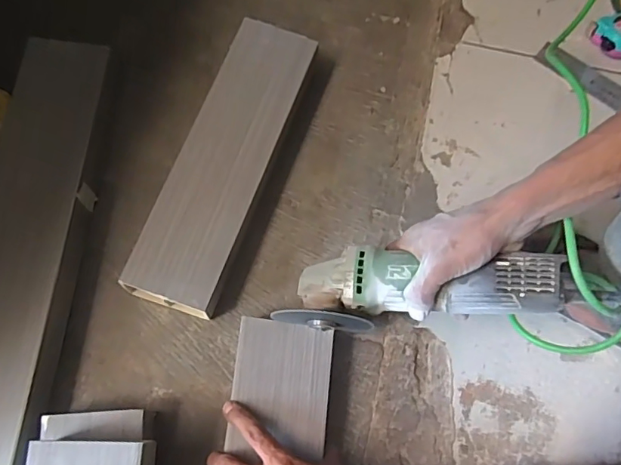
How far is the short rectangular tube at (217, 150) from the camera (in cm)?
60.6
